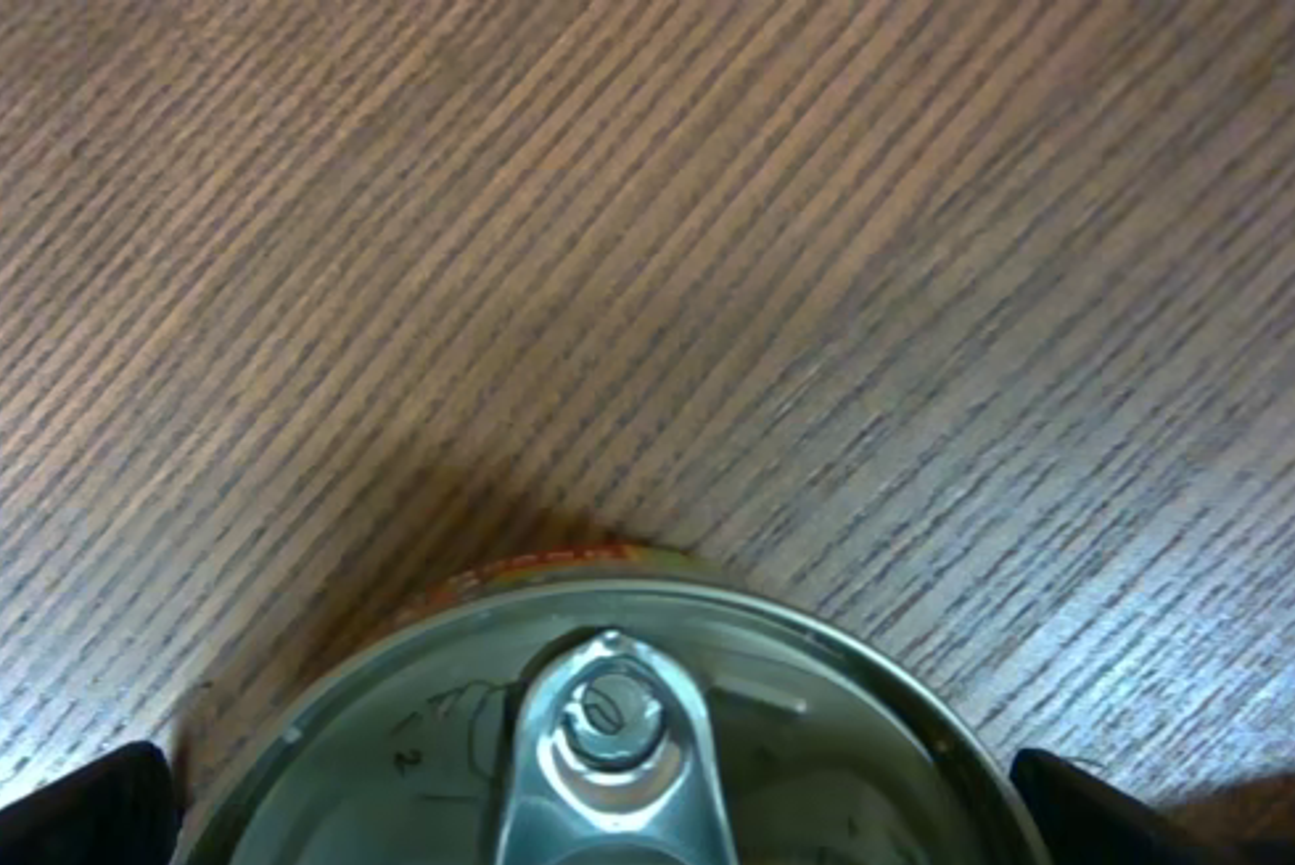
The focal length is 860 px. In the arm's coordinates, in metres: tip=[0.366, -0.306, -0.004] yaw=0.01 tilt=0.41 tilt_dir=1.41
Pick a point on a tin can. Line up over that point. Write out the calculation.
Tin can: pixel (622, 765)
Going straight down, the gripper lands at: (584, 788)
Gap right in the picture ≈ 0.002 m
Gap up in the picture ≈ 0.010 m
Picture right, in the arm's axes = (cos(yaw), sin(yaw)) = (cos(0.01), sin(0.01)) = (1.000, 0.010)
Picture up, in the arm's axes = (-sin(yaw), cos(yaw)) = (-0.010, 1.000)
Move = gap right × picture right + gap up × picture up = 0.002 × (1.000, 0.010) + 0.010 × (-0.010, 1.000) = (0.002, 0.010) m
New position = tip + move = (0.366, -0.306) + (0.002, 0.010) = (0.368, -0.296) m
Length of the move = √(0.002² + 0.010²) = 0.010 m
Lined up before moving (within 0.02 m)? 0.010 < 0.02, so yes
